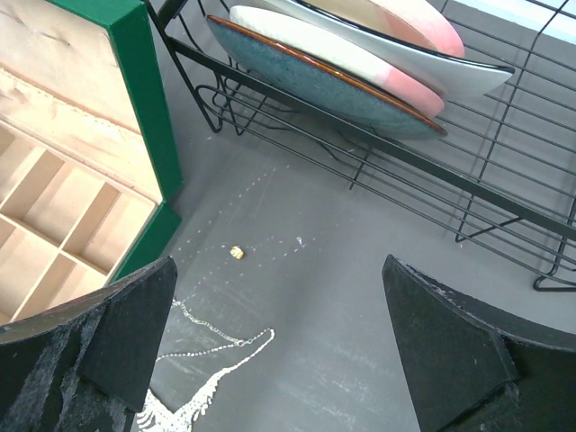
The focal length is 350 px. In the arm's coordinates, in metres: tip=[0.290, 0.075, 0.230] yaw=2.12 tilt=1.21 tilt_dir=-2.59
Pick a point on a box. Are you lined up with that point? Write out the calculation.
Box: at (83, 49)
Spot straight below the gripper: (279, 310)
Error right in the picture ≈ -0.134 m
Error up in the picture ≈ 0.153 m
Picture right, in the arm's axes = (cos(yaw), sin(yaw)) = (cos(2.12), sin(2.12)) = (-0.522, 0.853)
Picture up, in the arm's axes = (-sin(yaw), cos(yaw)) = (-0.853, -0.522)
Move = error right × picture right + error up × picture up = -0.134 × (-0.522, 0.853) + 0.153 × (-0.853, -0.522) = (-0.061, -0.194) m
New position = tip + move = (0.290, 0.075) + (-0.061, -0.194) = (0.229, -0.119) m
Distance to move = √((-0.061)² + (-0.194)²) = 0.203 m
Lined up (within 0.02 m)? 0.203 ≥ 0.02, so no
